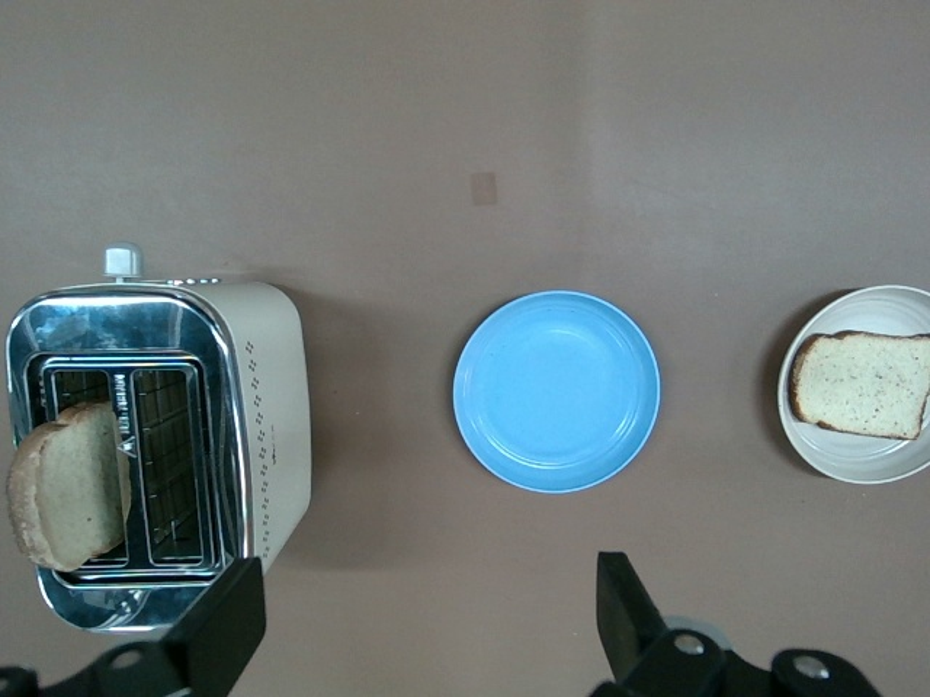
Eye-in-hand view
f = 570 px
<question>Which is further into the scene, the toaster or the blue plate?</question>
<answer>the blue plate</answer>
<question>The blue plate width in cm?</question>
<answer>20 cm</answer>
